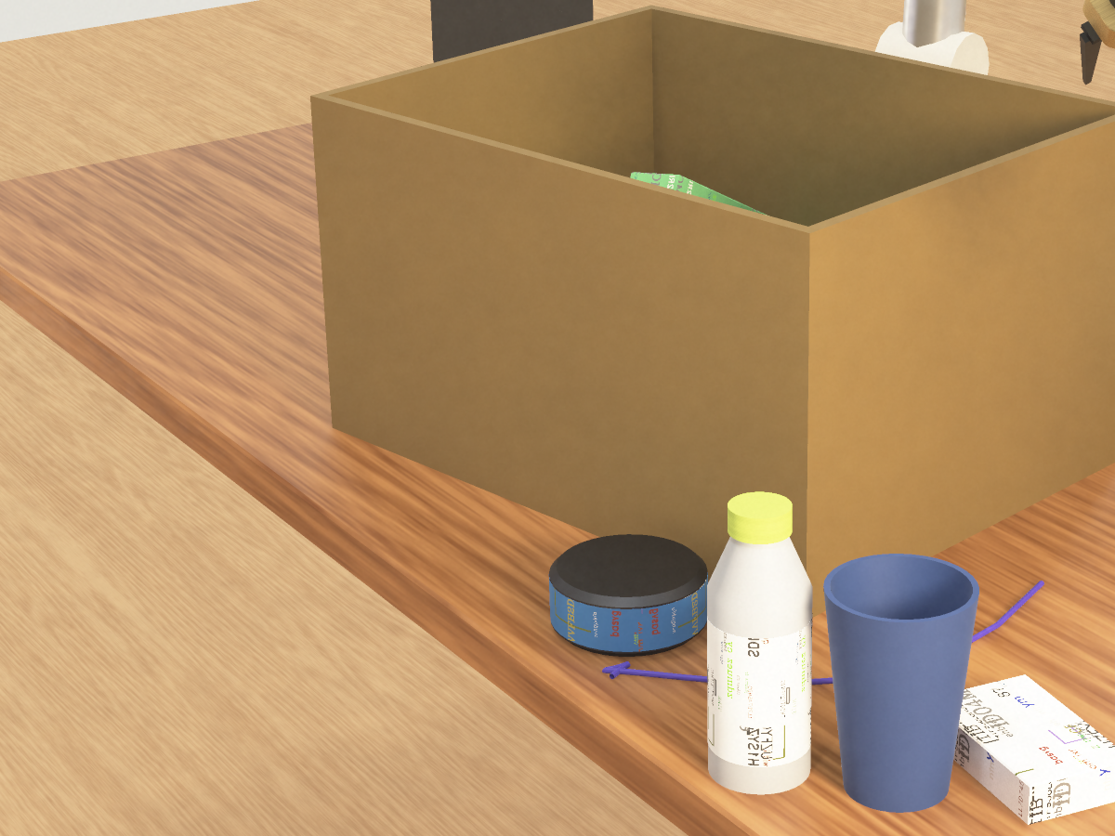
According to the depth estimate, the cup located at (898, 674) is 1.17 m from the camera.
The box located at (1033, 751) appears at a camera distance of 1.21 m.
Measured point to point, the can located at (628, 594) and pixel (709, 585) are 0.14 m apart.
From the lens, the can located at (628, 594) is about 1.35 m away.
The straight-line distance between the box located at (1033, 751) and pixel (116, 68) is 4.67 m.
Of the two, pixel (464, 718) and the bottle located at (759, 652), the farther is pixel (464, 718).
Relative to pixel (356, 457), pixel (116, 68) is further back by 4.03 m.
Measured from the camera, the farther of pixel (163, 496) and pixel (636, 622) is pixel (163, 496).
